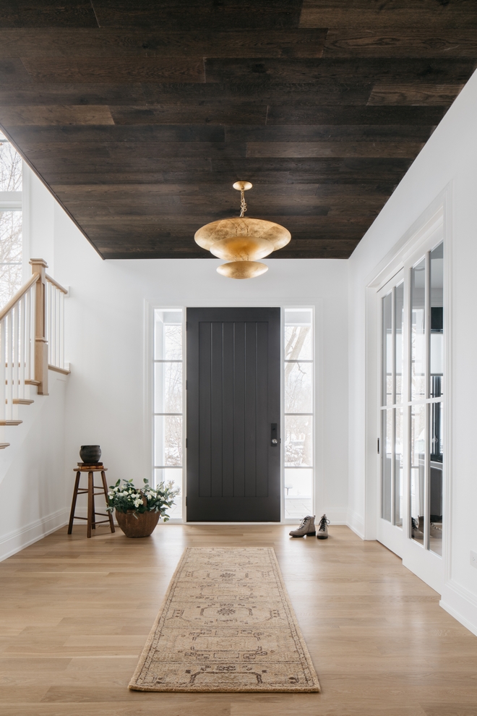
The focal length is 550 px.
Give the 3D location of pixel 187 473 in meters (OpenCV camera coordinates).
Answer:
(-0.53, 1.20, 5.70)

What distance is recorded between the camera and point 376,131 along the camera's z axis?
345 centimetres

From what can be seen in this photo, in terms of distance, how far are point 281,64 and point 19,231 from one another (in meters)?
4.68

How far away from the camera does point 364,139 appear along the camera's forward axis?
11.6 ft

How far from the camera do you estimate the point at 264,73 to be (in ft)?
9.53

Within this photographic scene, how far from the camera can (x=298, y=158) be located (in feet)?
12.5

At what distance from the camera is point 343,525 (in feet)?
18.4

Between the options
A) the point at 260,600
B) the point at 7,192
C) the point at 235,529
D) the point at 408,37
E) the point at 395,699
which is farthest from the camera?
the point at 7,192

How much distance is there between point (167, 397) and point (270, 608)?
3.13 m

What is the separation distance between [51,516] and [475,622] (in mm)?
3961

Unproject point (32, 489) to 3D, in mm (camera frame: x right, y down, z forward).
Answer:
(-1839, 1173, 4887)

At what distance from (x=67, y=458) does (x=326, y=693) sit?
4138 millimetres

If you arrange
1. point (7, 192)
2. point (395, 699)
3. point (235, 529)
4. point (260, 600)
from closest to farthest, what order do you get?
point (395, 699) < point (260, 600) < point (235, 529) < point (7, 192)

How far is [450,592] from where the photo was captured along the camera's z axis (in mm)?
3031

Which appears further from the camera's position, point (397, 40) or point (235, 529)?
point (235, 529)

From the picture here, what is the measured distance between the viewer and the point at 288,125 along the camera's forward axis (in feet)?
11.1

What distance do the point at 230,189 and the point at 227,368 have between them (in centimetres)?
207

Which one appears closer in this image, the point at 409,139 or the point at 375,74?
the point at 375,74

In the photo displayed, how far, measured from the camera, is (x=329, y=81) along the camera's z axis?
2.98 metres

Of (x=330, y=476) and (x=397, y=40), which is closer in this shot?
(x=397, y=40)

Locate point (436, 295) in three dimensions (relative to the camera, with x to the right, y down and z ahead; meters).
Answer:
(1.28, -0.40, 3.52)

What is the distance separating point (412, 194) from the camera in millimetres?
3807

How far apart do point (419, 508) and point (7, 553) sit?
3.18 meters
